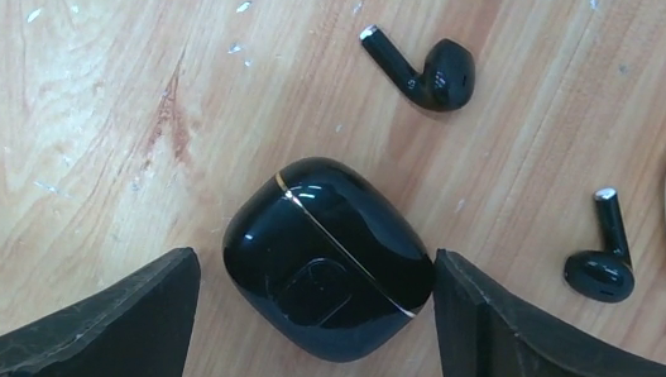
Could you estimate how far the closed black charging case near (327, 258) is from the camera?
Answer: From where the picture was taken, the closed black charging case near (327, 258) is about 13.4 centimetres away.
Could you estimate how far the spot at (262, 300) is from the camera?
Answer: From where the picture was taken, the spot at (262, 300) is about 13.9 centimetres away.
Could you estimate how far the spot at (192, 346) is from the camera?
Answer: From where the picture was taken, the spot at (192, 346) is about 16.4 centimetres away.
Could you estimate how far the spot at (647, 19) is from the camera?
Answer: From where the picture was taken, the spot at (647, 19) is about 14.6 centimetres away.
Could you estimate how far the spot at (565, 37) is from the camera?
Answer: From where the picture was taken, the spot at (565, 37) is about 14.6 centimetres away.
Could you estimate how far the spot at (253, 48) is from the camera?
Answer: From where the picture was taken, the spot at (253, 48) is about 14.4 centimetres away.
